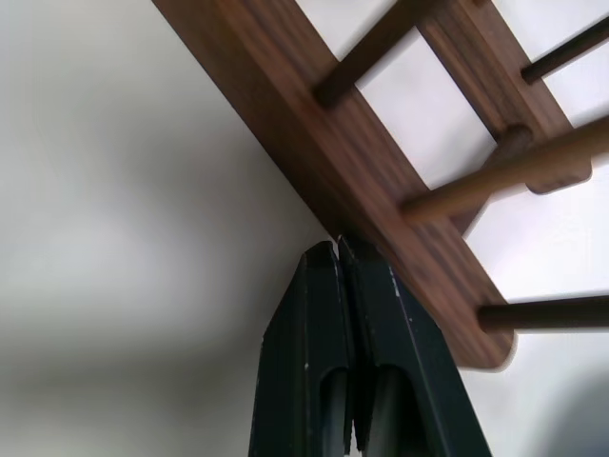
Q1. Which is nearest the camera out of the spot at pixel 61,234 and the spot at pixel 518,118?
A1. the spot at pixel 61,234

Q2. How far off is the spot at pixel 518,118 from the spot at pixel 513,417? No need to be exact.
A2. about 11 cm

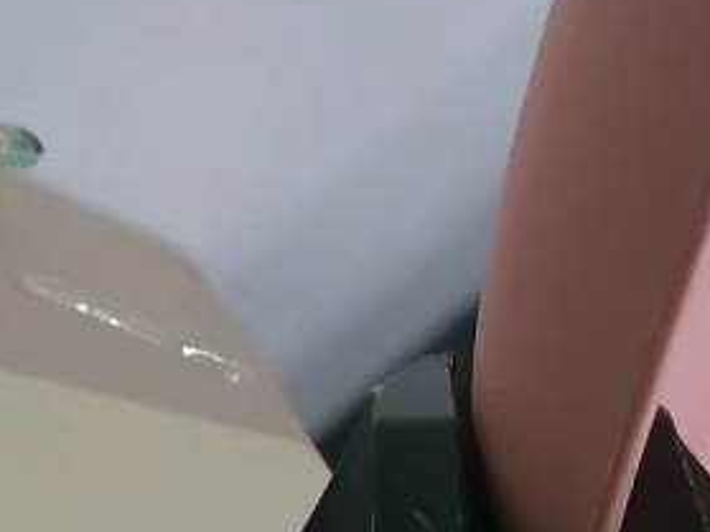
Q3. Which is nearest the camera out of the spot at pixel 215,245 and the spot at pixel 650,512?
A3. the spot at pixel 650,512

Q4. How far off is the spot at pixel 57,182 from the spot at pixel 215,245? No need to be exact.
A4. about 17 cm

